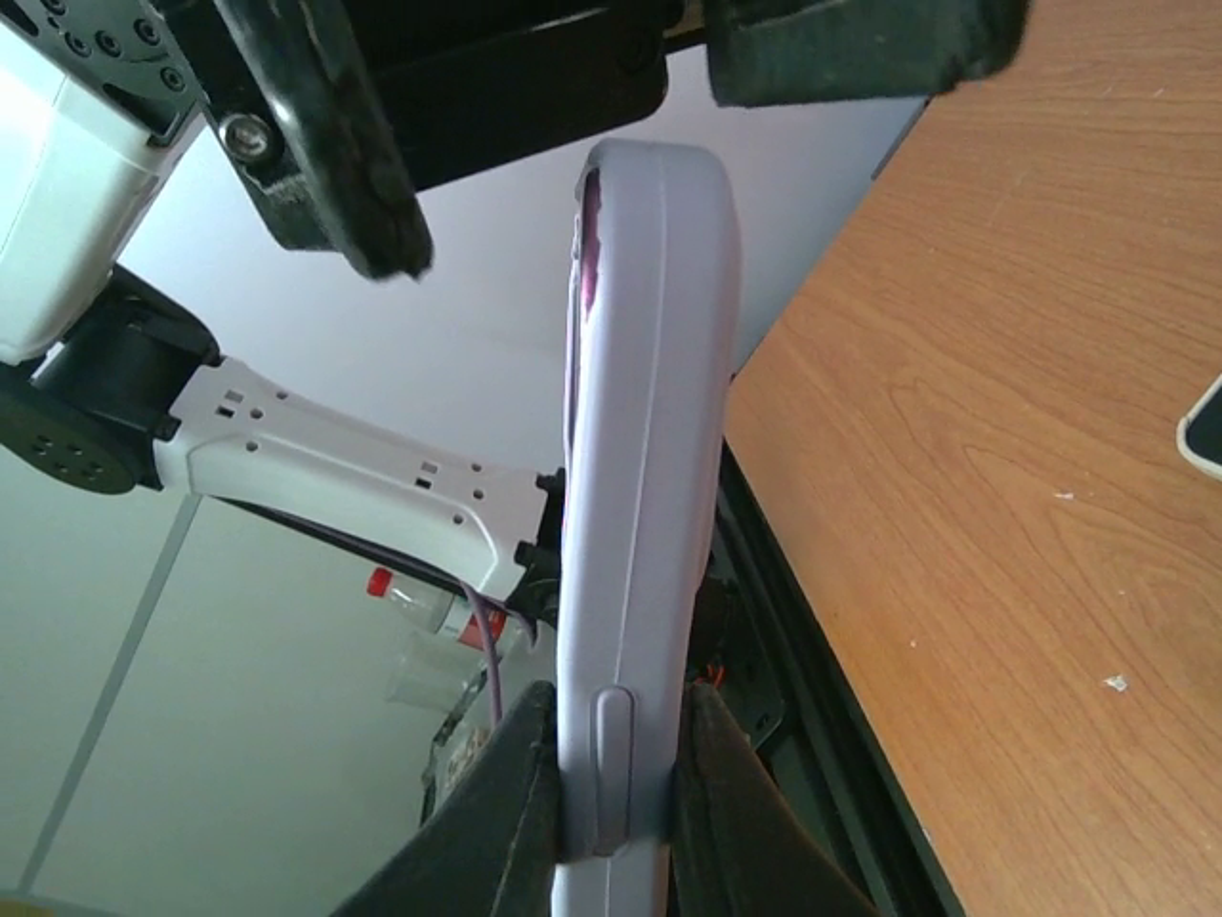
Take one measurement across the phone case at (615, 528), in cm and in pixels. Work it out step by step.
Physical span ≈ 1.3 cm
Opposite edges: (564, 526), (710, 533)
Apparent span = √((710 - 564)² + (533 - 526)²) = 146 px
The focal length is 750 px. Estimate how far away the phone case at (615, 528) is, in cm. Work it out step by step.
Distance from the camera = focal length · physical span / apparent span = 750 · 1.3 / 146 = 6.7 cm
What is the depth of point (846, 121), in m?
0.64
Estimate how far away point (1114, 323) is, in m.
0.33
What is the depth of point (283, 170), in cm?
10.4
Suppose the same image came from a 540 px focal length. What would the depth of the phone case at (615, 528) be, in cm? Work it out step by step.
Distance from the camera = focal length · physical span / apparent span = 540 · 1.3 / 146 = 4.8 cm
